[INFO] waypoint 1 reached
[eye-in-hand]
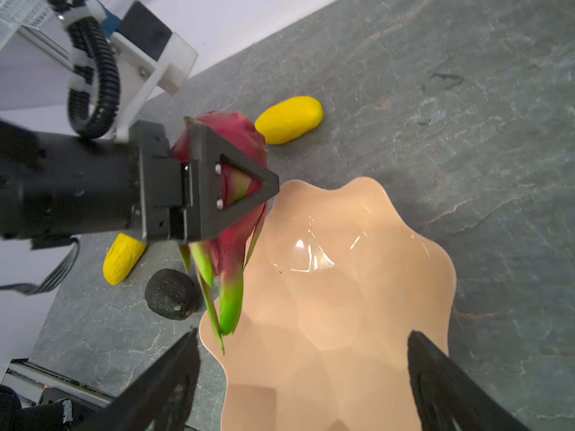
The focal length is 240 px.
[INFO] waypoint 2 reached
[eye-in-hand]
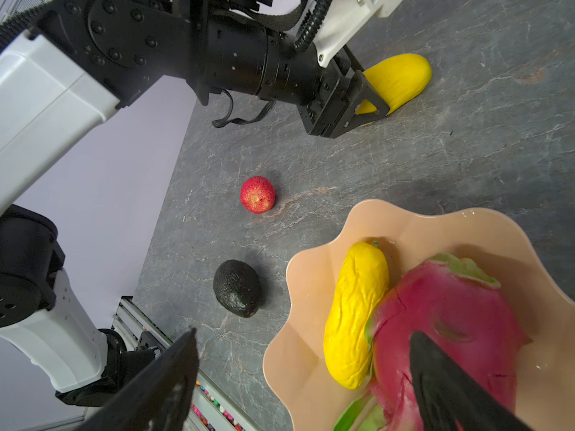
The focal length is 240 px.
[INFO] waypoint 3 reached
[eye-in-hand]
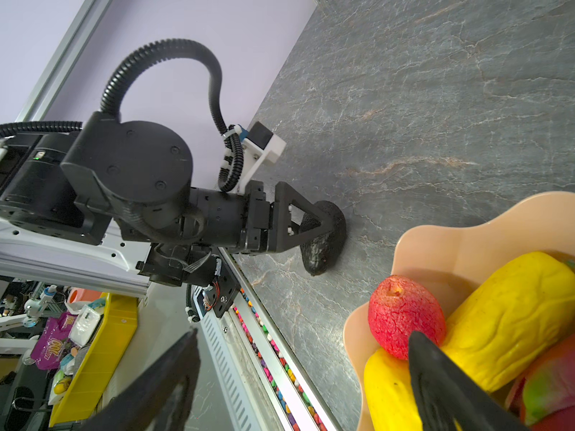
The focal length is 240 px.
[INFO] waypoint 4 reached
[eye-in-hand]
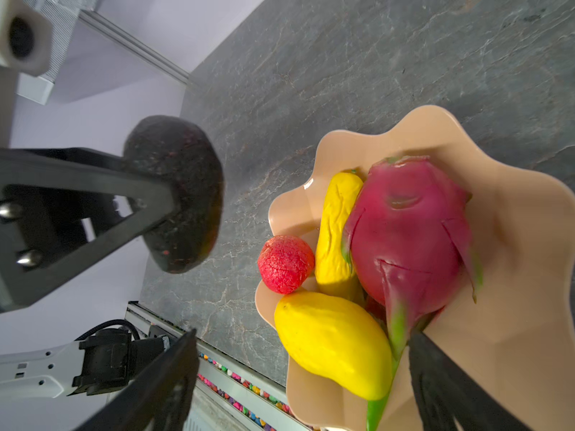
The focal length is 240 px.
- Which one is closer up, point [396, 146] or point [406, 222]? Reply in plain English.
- In the comparison between point [396, 146] and point [406, 222], the closer to the camera is point [406, 222].
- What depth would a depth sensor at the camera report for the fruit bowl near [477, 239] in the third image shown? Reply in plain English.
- The fruit bowl near [477, 239] in the third image shown sits 18.8 centimetres from the camera.
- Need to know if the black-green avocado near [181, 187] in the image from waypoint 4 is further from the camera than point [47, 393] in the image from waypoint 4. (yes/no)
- no
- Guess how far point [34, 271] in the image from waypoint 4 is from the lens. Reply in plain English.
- The distance between the camera and point [34, 271] in the image from waypoint 4 comes out to 12.1 centimetres.
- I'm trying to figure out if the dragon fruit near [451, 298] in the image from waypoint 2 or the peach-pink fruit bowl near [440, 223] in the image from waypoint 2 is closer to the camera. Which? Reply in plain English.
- In the depth comparison of the dragon fruit near [451, 298] in the image from waypoint 2 and the peach-pink fruit bowl near [440, 223] in the image from waypoint 2, the closer one is the dragon fruit.
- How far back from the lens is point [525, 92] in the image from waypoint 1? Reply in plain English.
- The range from the camera to point [525, 92] in the image from waypoint 1 is 24.6 centimetres.
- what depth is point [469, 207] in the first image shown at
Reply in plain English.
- Relative to the camera, point [469, 207] in the first image shown sits at a depth of 23.8 centimetres.
